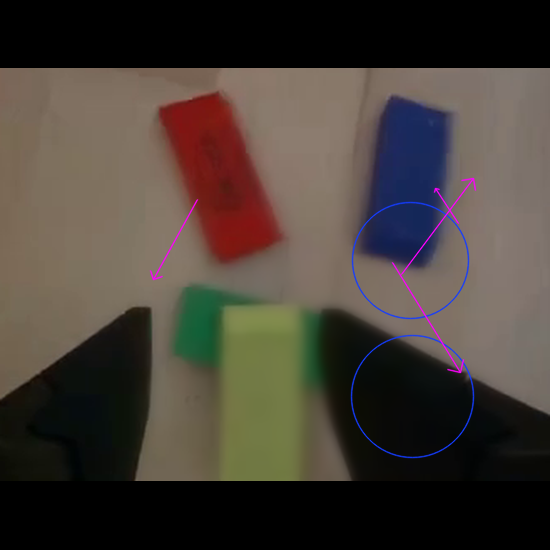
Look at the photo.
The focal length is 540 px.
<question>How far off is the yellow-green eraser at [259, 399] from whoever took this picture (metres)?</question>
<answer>In this image, the depth of the yellow-green eraser at [259, 399] is roughly 0.144 m.</answer>
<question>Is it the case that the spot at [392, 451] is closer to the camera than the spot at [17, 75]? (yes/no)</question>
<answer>yes</answer>
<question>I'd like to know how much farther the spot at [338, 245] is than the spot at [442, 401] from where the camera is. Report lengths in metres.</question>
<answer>The range offset of the spot at [338, 245] beyond the spot at [442, 401] is 0.091 m.</answer>
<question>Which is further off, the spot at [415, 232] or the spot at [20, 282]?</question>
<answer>Checking the spot at [415, 232] against the spot at [20, 282], the farther from the camera turns out to be the spot at [415, 232].</answer>
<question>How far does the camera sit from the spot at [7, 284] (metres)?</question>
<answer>Along the camera's viewing axis, the spot at [7, 284] is 0.135 m out.</answer>
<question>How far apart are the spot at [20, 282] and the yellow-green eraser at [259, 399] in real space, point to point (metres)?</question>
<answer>The estimated distance from the yellow-green eraser at [259, 399] to the spot at [20, 282] is 0.070 m.</answer>
